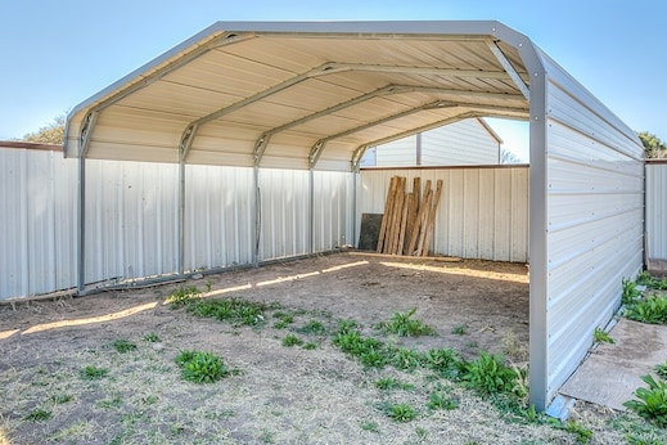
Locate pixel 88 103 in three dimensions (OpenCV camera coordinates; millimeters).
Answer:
(-3127, -1515, 6093)

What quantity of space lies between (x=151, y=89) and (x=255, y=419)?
4610mm

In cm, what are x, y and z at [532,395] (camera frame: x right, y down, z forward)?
(126, 109, 298)

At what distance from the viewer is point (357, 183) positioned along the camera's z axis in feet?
37.8

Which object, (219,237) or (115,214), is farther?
(219,237)

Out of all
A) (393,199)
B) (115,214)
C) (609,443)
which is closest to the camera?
(609,443)

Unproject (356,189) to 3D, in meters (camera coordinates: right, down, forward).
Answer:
(0.56, -0.79, 11.53)

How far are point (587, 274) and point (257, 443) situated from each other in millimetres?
2953

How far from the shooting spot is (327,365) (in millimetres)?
3901

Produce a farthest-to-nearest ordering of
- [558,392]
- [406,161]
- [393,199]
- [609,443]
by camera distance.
1. [406,161]
2. [393,199]
3. [558,392]
4. [609,443]

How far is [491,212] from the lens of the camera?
9753 mm

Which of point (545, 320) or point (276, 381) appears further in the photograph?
point (276, 381)

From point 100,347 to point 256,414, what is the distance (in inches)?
82.6

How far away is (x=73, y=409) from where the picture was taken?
3.09 meters

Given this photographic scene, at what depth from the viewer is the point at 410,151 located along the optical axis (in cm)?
1431

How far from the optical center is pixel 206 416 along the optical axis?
300cm

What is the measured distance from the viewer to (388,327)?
4.89 m

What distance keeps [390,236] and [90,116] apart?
6574mm

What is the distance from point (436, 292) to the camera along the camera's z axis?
687cm

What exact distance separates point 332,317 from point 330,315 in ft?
0.20

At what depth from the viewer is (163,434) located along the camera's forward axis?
2767 millimetres

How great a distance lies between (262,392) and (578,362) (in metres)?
2.47

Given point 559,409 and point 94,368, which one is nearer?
point 559,409
